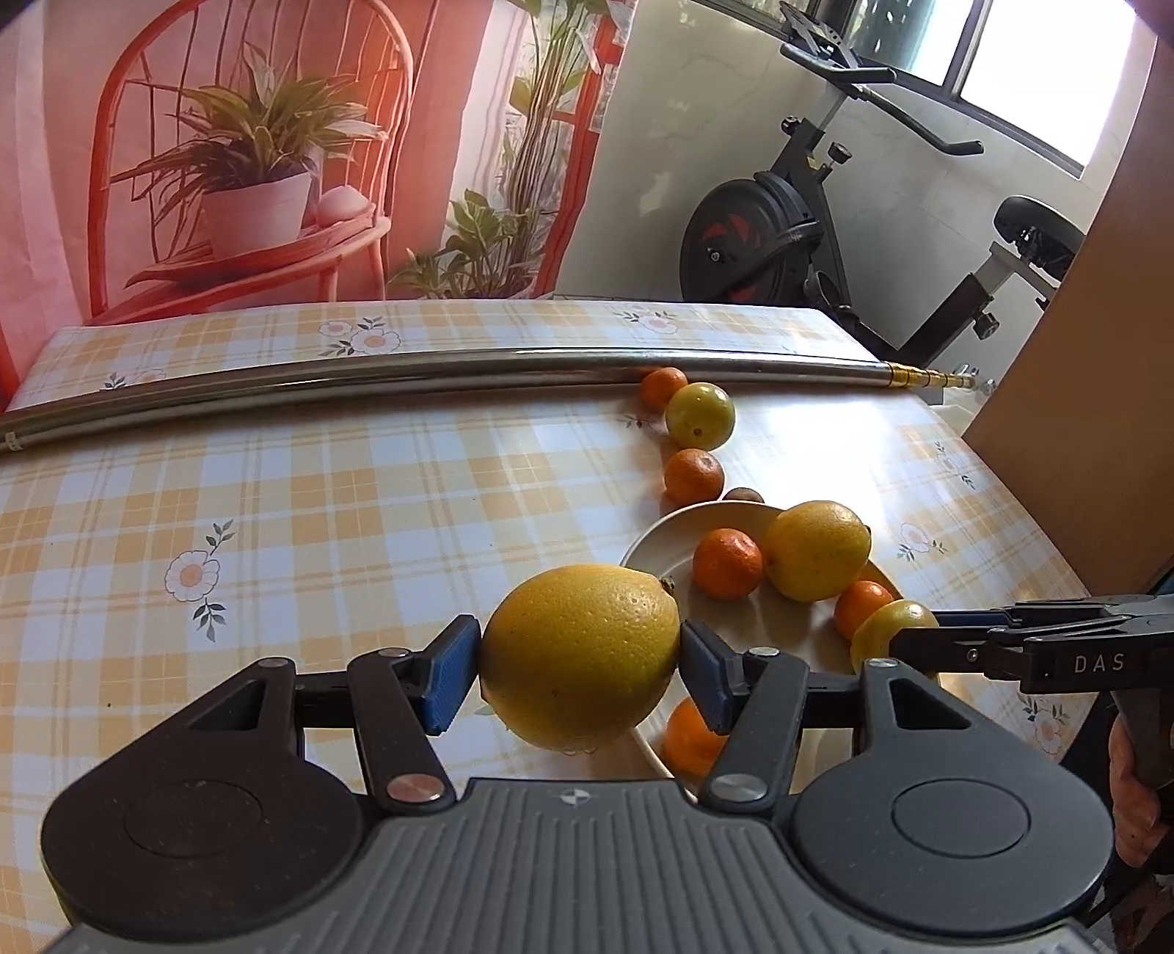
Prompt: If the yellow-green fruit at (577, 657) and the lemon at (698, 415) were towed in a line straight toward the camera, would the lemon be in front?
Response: no

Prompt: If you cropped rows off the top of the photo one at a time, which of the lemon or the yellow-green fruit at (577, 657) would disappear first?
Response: the lemon

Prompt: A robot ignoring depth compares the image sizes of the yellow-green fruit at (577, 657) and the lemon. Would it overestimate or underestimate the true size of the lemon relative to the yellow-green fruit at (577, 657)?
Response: underestimate

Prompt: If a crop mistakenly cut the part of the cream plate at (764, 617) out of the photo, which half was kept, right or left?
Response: left

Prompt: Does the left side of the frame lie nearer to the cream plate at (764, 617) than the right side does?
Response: no

